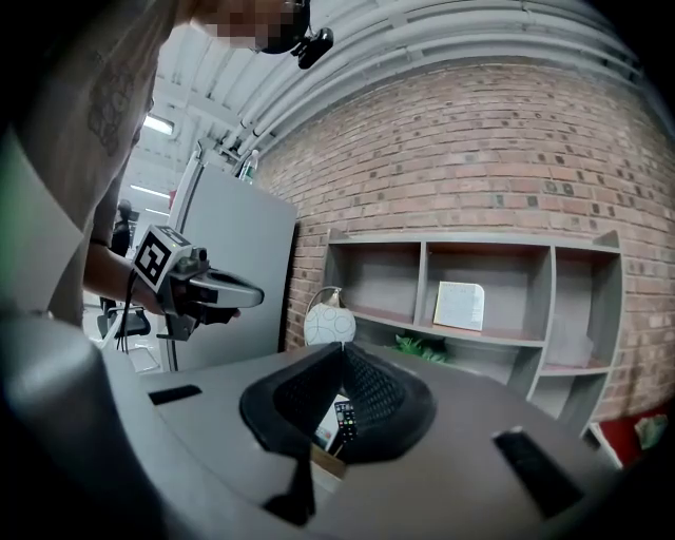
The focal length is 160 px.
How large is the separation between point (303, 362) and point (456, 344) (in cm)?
50.3

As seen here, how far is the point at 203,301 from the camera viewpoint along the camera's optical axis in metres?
0.17

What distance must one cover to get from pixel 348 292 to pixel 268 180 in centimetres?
137.6

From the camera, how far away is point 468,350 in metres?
0.36

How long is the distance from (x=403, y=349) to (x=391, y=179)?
2.014 ft

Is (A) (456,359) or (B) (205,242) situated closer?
(A) (456,359)

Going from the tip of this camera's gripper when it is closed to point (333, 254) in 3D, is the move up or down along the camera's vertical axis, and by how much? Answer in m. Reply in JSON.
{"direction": "up", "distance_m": 0.095}

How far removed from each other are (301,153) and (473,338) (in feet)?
4.70

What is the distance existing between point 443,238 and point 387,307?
0.29 meters

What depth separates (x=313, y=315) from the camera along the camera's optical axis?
36.8cm

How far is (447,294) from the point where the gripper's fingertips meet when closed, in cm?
39.3

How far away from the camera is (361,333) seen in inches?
23.64

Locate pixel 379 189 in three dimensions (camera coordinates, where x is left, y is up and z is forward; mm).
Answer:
(-149, 324, 620)

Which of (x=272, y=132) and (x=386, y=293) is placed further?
(x=272, y=132)

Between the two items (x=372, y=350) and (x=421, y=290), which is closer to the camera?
(x=372, y=350)

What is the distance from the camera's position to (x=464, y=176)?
423mm

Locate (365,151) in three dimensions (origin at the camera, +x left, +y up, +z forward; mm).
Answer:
(-109, 576, 689)

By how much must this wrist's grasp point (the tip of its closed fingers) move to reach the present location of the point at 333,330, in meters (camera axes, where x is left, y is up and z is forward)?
(0.015, -0.093, 0.239)

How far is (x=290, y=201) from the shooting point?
3.313ft

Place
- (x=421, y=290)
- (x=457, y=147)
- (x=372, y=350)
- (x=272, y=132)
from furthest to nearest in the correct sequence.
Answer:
(x=272, y=132) > (x=457, y=147) > (x=421, y=290) > (x=372, y=350)

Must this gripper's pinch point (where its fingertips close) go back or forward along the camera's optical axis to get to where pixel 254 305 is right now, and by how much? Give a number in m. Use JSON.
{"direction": "forward", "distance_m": 0.105}

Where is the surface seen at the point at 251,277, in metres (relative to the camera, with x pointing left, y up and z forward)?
(0.408, -0.051, 0.644)

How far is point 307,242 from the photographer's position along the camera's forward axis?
0.84 metres

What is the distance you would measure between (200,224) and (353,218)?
2.006 feet

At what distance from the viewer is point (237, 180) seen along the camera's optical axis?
545 millimetres

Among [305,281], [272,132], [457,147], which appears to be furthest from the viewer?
[272,132]

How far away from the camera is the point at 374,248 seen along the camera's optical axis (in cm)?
51.7
